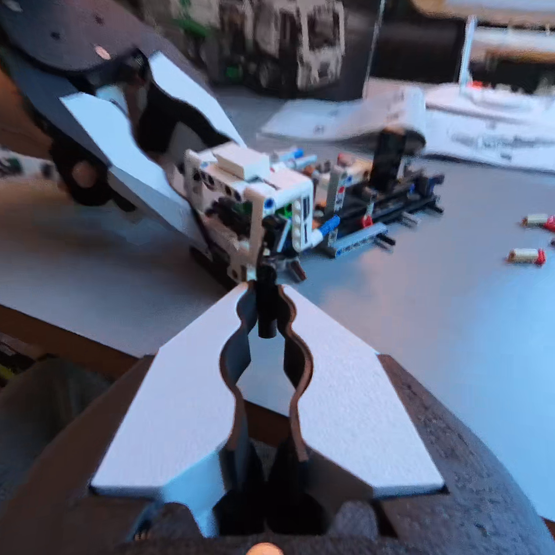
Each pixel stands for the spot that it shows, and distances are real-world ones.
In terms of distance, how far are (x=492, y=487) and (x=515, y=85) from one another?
6.898ft

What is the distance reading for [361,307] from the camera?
0.205m

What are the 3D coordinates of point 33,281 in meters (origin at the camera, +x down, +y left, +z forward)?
(0.006, 0.147, 0.210)

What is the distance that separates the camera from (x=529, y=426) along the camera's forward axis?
0.146 meters

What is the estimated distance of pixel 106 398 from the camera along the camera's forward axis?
0.078 m

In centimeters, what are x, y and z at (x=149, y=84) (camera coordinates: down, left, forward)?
(-11.3, 7.8, 23.1)

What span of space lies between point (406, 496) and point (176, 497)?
0.135 feet

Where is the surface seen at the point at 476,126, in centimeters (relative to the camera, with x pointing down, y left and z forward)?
(-18.7, -25.7, 49.6)

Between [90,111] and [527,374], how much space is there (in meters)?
0.260

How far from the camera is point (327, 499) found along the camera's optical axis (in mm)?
65

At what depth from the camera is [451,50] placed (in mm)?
1324

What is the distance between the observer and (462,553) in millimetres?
49

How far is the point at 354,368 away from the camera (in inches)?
3.48

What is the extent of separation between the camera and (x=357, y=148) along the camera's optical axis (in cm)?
42.3

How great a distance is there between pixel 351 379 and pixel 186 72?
0.232 metres

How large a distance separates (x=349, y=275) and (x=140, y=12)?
1.930 ft

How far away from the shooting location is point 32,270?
219mm
